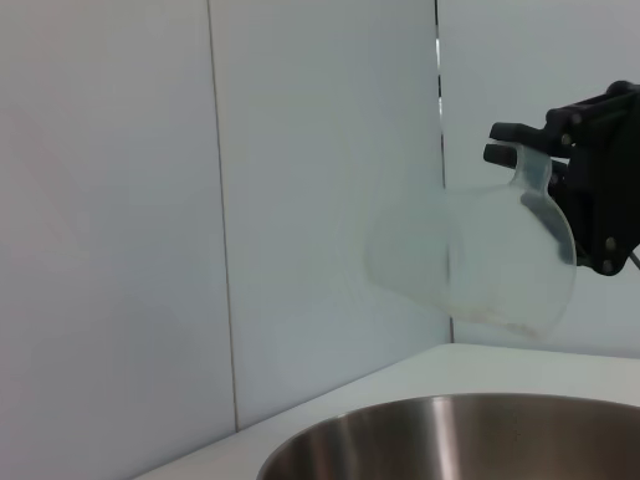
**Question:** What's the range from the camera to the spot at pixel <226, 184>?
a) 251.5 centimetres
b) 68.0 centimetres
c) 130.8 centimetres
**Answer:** b)

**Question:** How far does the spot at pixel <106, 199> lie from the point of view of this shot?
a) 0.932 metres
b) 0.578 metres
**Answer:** b)

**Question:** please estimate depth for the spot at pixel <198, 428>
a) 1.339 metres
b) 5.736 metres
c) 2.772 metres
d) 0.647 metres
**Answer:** d)

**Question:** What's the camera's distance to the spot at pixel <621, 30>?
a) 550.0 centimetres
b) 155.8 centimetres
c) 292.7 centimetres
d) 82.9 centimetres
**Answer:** d)

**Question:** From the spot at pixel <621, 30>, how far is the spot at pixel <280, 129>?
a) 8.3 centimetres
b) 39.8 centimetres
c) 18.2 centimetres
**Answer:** b)

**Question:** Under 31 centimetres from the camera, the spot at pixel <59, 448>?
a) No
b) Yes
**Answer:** a)

